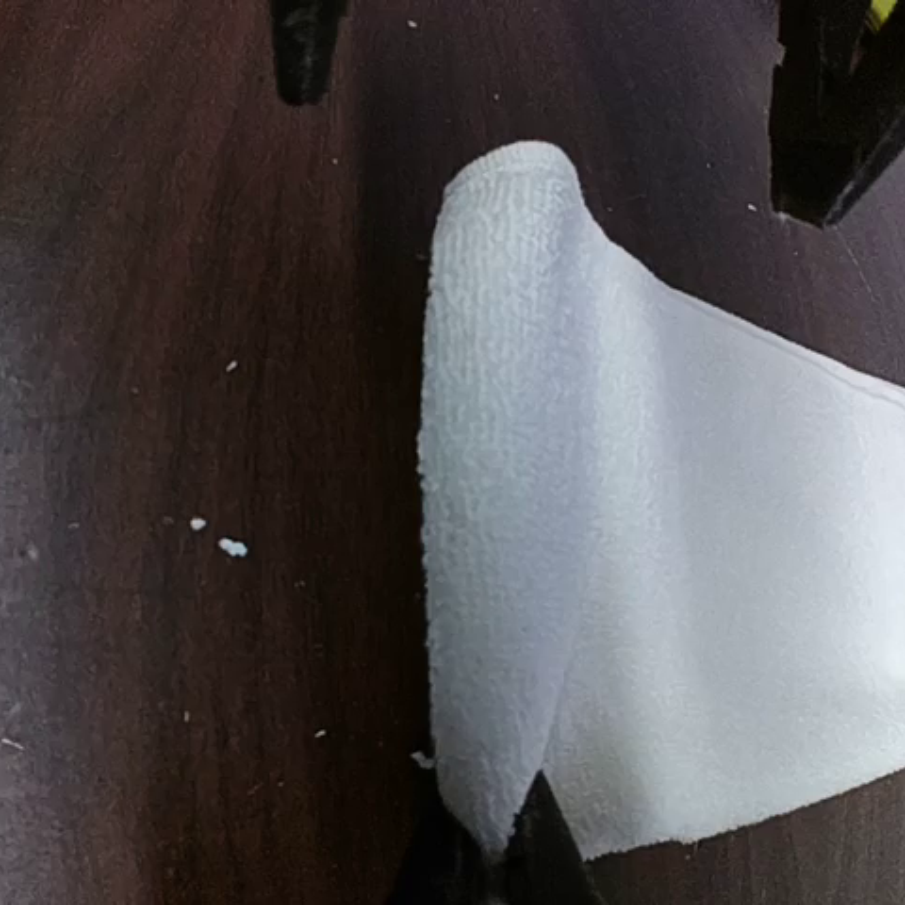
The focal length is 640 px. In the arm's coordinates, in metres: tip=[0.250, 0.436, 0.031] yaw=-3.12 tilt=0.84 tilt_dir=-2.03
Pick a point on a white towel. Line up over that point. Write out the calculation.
White towel: at (713, 611)
Spot straight below the gripper: (448, 773)
Gap right in the image: about 0.057 m
Gap up in the image: about 0.029 m
Image right, in the arm's axes = (cos(yaw), sin(yaw)) = (cos(-3.12), sin(-3.12)) = (-1.000, -0.022)
Image up, in the arm's axes = (-sin(yaw), cos(yaw)) = (0.022, -1.000)
Move = gap right * image right + gap up * image up = 0.057 * (-1.000, -0.022) + 0.029 * (0.022, -1.000) = (-0.056, -0.030) m
Target = tip + move = (0.250, 0.436) + (-0.056, -0.030) = (0.194, 0.406) m
Length of the move = sqrt((-0.056)^2 + (-0.030)^2) = 0.064 m
Lined up before moving (within 0.02 m)? 0.064 >= 0.02, so no
